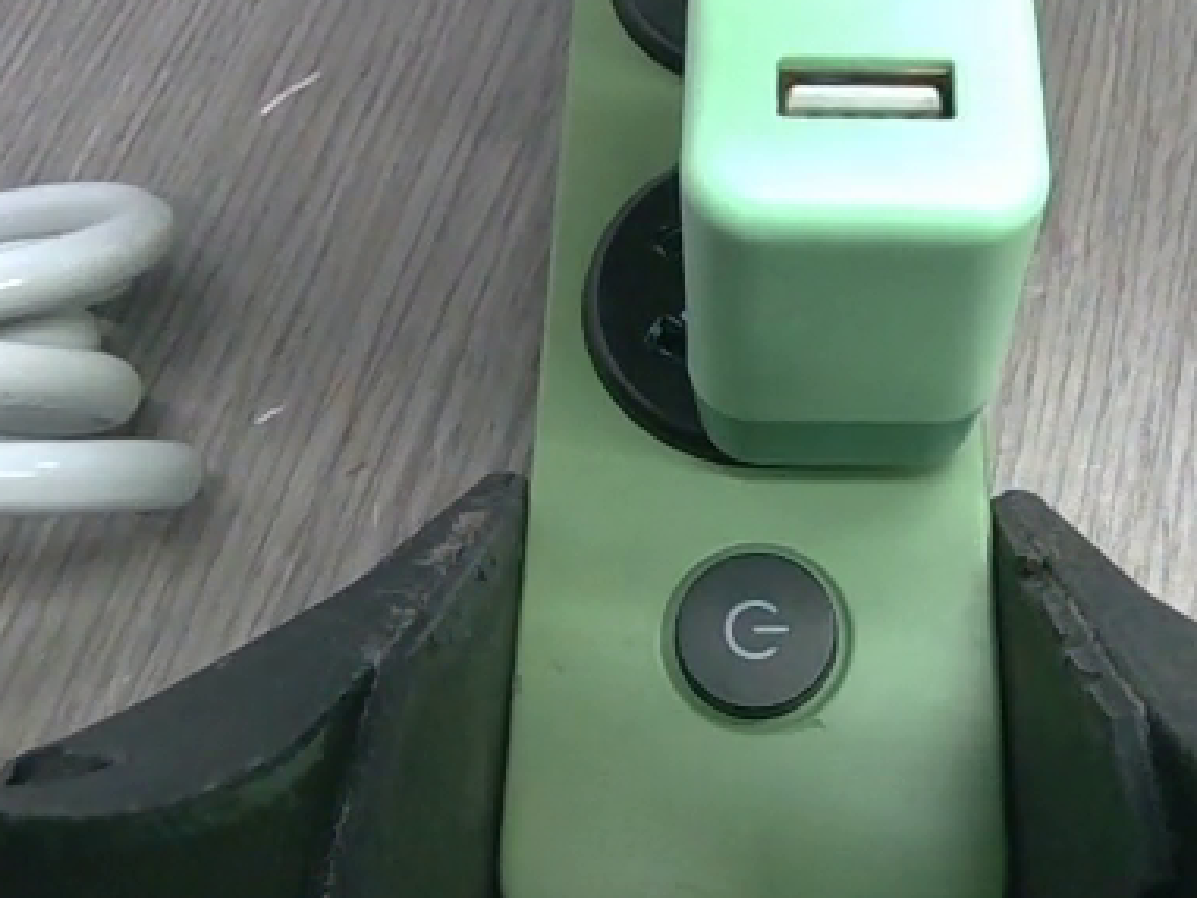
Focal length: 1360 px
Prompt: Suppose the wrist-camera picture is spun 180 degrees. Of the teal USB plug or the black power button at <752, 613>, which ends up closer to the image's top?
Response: the black power button

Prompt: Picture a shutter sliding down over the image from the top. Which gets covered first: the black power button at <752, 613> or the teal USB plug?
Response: the teal USB plug

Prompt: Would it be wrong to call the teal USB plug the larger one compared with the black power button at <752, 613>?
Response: no

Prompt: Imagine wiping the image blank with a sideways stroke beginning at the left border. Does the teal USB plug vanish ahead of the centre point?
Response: no

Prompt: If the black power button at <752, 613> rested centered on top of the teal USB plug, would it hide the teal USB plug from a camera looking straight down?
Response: no

